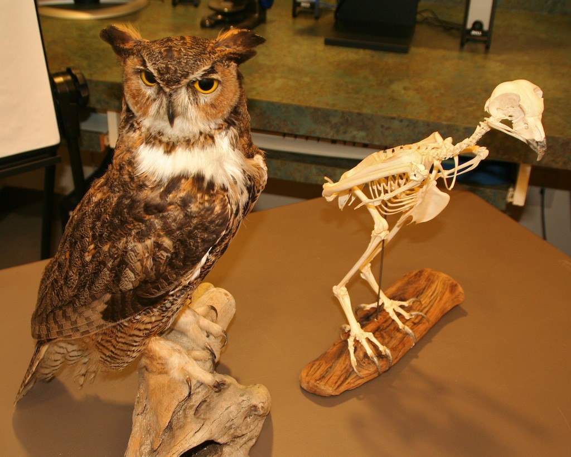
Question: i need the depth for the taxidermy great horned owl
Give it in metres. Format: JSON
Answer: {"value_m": 1.037}

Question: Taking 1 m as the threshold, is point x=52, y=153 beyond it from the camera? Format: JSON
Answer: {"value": true}

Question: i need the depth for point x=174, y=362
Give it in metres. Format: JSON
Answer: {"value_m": 1.130}

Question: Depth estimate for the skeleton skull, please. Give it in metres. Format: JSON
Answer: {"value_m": 1.057}

